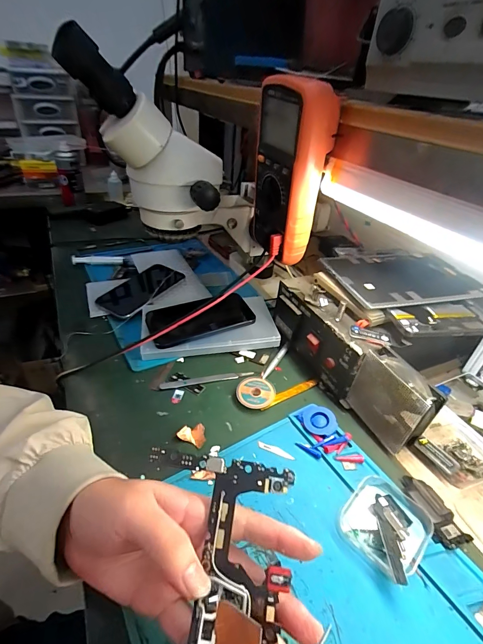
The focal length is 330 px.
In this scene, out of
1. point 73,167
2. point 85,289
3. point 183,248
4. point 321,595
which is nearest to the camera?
point 321,595

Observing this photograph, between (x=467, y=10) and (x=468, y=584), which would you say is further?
(x=468, y=584)

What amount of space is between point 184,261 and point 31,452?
1.469ft

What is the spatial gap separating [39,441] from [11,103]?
1.15m

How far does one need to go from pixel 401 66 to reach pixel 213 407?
36.9cm

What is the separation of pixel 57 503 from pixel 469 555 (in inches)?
12.90

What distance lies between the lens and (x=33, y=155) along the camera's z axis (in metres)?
0.86

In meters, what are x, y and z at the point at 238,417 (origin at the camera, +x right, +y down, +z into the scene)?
(-0.003, 0.109, 0.377)

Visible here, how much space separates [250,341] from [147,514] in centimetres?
28.1

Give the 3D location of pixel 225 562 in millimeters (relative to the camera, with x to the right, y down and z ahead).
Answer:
(-10, 146, 199)

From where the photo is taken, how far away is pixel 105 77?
343mm

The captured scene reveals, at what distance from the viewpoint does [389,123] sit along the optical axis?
0.28 m

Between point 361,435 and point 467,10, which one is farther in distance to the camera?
point 361,435

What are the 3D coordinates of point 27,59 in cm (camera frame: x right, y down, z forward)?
(-59.2, -72.5, 90.8)

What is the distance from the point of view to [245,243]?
531mm

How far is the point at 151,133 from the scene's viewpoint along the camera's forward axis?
370 millimetres

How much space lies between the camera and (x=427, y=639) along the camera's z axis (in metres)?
0.23

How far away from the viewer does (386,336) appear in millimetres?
373

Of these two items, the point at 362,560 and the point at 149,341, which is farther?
the point at 149,341

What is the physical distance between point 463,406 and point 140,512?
0.40 meters

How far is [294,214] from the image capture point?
0.36m

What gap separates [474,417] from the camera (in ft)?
1.32

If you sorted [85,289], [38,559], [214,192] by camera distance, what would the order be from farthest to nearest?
[85,289], [214,192], [38,559]
